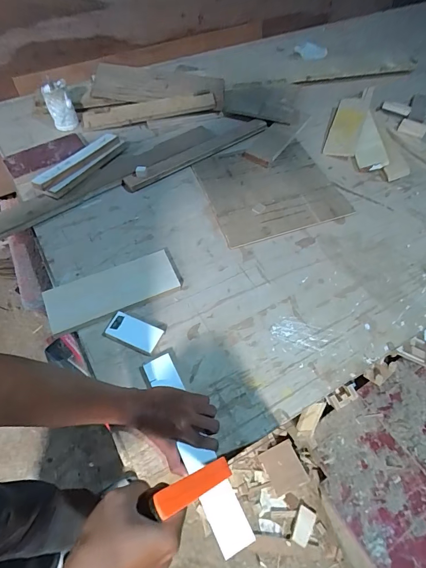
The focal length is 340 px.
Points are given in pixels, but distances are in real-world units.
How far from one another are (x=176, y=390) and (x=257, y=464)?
0.731 m

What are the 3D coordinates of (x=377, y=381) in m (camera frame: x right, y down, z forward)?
(0.565, 0.337, 1.170)

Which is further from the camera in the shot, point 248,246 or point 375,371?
point 375,371

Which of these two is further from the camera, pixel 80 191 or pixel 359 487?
pixel 359 487

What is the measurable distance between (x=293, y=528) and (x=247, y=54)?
1497mm

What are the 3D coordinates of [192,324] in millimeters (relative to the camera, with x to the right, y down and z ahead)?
(-39, 76, 647)

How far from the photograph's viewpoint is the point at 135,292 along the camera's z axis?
0.652 meters

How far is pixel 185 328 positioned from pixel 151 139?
0.548m

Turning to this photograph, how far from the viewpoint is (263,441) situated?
112.3 centimetres

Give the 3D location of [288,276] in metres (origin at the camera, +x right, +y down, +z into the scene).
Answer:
(0.155, -0.015, 0.705)

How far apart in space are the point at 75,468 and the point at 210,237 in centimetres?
94.6

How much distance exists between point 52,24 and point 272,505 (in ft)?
5.639

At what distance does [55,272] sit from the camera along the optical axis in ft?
2.268

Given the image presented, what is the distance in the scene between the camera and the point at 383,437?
1.081 metres

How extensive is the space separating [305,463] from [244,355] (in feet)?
2.300

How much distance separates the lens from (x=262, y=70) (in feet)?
3.834

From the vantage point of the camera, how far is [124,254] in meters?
0.719

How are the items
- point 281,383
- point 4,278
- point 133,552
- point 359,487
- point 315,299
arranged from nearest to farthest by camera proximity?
point 133,552
point 281,383
point 315,299
point 359,487
point 4,278

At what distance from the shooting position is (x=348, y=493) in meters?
0.991

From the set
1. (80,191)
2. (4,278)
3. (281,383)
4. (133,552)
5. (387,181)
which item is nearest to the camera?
(133,552)

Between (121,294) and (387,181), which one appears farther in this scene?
(387,181)

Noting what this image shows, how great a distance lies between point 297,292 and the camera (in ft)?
2.240

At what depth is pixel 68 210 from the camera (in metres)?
0.762
